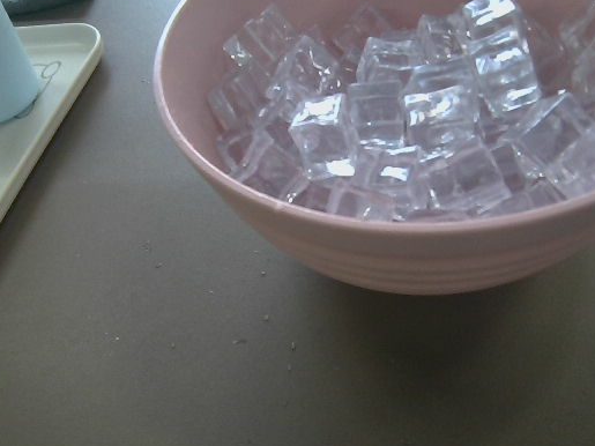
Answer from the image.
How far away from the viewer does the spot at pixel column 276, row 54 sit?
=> 243 millimeters
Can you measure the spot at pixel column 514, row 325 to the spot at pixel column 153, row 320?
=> 157 millimeters
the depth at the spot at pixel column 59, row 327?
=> 254 millimeters
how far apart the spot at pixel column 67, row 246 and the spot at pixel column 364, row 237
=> 197 millimeters
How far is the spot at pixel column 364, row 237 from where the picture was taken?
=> 142 millimeters
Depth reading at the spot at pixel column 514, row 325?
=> 212 millimeters
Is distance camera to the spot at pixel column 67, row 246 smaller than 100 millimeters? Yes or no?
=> no
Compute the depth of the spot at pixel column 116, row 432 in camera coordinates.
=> 218 millimeters
